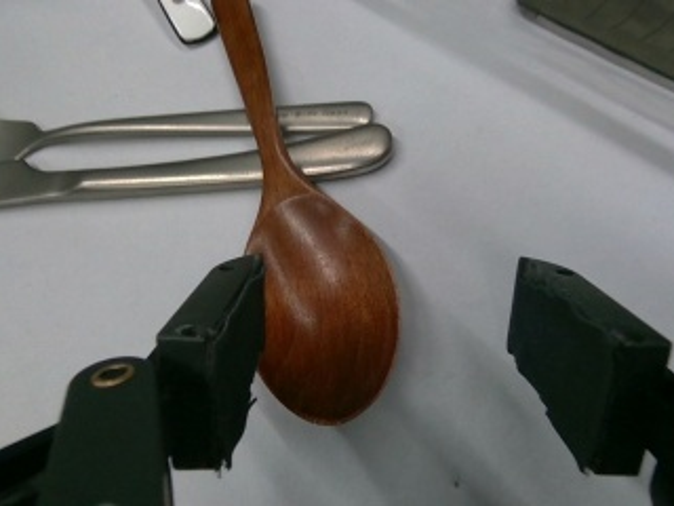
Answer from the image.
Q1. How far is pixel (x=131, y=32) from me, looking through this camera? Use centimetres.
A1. about 20.5 cm

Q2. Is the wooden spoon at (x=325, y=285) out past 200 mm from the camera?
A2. no

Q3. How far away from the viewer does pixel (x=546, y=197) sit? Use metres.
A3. about 0.136 m

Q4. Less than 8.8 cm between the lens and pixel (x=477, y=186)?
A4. no

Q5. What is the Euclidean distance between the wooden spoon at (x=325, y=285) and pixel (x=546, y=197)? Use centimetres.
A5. about 8.1 cm

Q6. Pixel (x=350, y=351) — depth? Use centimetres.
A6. about 9.1 cm

